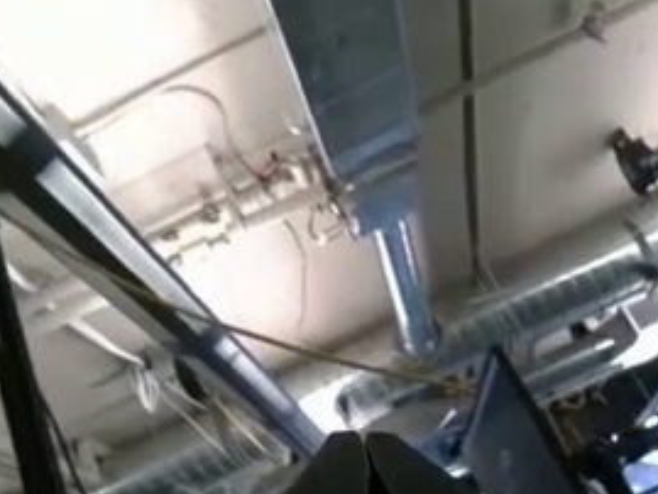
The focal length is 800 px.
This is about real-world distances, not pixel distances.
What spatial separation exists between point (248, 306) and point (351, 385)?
3.460 feet

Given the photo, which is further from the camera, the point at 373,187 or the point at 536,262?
the point at 536,262

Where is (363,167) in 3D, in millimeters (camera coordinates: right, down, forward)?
(123, -289, 3003)

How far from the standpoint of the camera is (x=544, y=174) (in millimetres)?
4381

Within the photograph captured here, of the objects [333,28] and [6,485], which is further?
[6,485]

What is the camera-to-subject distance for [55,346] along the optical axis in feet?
12.377

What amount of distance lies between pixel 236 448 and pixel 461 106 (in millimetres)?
2672

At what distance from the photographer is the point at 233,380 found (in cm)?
308.1

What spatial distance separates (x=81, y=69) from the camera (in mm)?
2595

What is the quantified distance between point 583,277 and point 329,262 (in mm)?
1763

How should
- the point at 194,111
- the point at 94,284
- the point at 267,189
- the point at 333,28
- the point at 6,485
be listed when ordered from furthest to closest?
the point at 6,485
the point at 267,189
the point at 194,111
the point at 333,28
the point at 94,284

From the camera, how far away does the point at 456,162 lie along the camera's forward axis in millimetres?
3995

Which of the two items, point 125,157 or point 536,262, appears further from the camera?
point 536,262

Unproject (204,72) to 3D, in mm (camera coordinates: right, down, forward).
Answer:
(-439, -603, 2818)

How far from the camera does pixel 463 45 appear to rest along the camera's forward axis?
11.063ft

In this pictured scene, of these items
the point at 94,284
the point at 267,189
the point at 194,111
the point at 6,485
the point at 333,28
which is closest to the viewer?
the point at 94,284

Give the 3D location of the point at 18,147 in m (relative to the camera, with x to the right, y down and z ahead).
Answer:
(-0.621, -0.196, 1.581)

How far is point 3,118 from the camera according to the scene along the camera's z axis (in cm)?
149.7

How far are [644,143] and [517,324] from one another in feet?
4.377

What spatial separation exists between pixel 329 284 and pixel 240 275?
0.618m

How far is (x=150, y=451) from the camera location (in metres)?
4.945

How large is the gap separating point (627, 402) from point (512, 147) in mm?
3209

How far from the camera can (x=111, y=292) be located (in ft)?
7.058
